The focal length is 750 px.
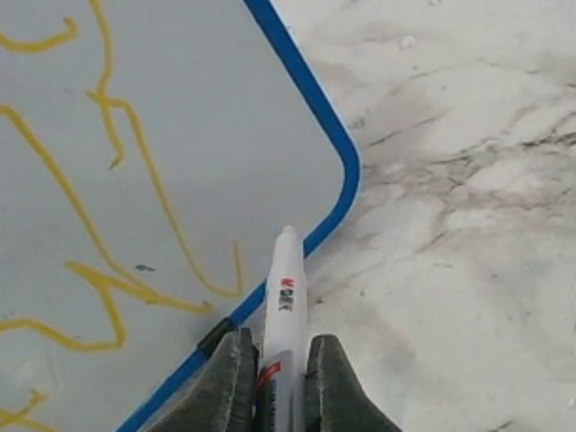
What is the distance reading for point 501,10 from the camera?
0.291 meters

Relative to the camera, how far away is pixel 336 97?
0.945ft

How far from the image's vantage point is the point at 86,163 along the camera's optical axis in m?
0.184

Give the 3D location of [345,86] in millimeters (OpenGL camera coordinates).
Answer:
(22, 50, -289)

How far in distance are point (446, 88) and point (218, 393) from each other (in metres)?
0.198

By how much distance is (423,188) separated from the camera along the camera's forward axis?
266 mm

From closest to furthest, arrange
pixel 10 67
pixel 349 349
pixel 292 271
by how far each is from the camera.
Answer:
pixel 10 67 → pixel 292 271 → pixel 349 349

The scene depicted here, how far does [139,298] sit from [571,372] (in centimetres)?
13.7

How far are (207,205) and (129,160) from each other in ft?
0.093

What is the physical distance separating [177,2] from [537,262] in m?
0.145

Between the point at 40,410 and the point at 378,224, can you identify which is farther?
the point at 378,224

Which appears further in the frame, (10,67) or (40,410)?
(40,410)

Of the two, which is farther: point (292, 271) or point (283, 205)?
point (283, 205)

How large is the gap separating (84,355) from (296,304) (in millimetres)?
71

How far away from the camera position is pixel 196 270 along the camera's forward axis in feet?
0.715

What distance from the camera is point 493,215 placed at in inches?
10.13

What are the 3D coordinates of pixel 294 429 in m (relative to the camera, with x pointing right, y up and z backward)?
(0.001, -0.033, -0.113)

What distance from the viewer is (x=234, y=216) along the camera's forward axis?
0.218 meters

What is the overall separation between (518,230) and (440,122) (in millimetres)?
51

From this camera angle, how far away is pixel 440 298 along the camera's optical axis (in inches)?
9.78

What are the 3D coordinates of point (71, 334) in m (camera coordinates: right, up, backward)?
(-0.059, -0.032, -0.202)

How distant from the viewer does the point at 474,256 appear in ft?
0.828

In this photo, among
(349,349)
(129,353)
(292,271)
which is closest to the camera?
(292,271)
